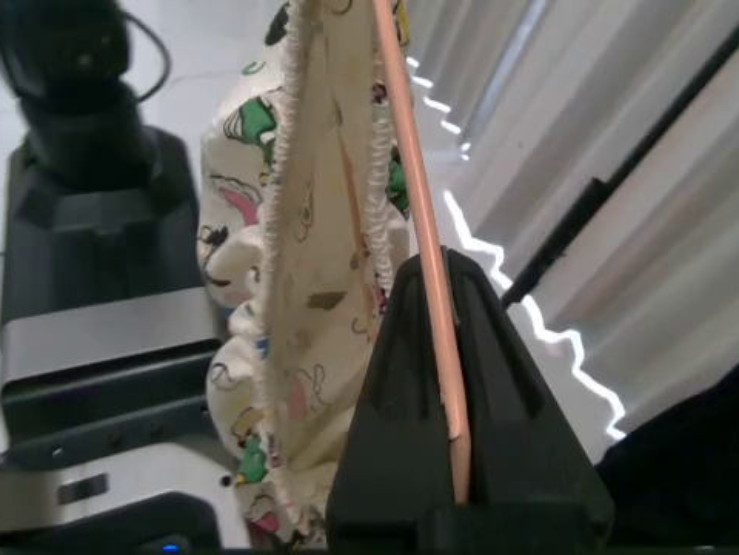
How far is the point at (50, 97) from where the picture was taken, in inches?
14.6

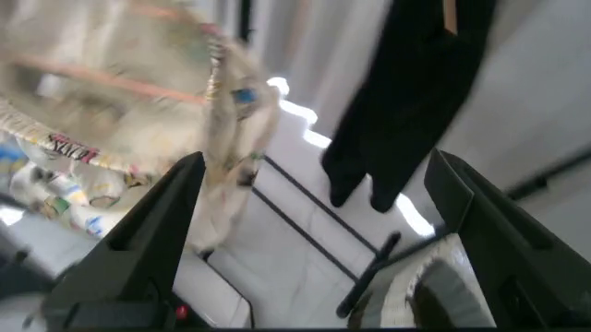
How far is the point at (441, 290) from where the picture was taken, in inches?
35.9

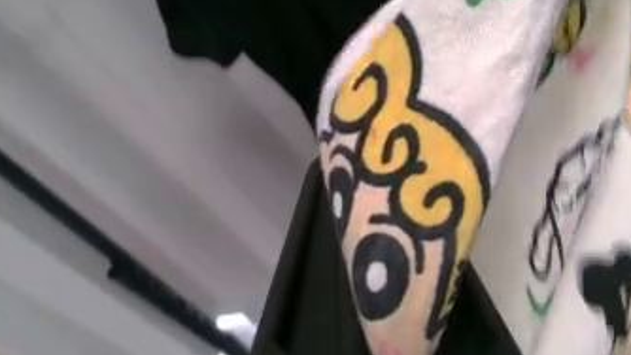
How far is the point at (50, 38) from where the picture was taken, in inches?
35.9

